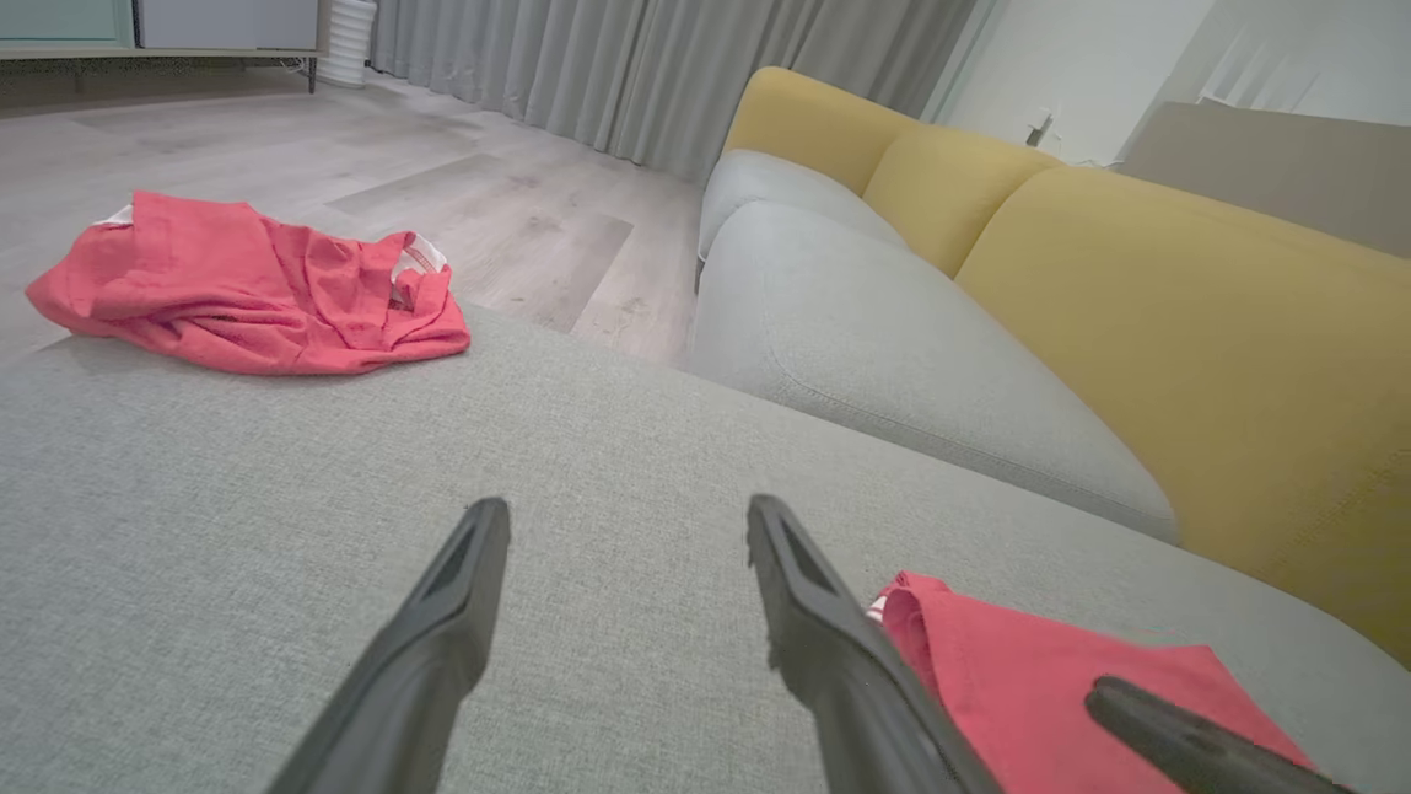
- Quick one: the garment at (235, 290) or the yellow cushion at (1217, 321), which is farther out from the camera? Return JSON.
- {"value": "yellow cushion"}
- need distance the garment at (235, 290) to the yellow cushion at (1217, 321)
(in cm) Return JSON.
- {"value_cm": 111.2}
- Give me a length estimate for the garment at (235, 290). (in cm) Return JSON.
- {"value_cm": 22.7}
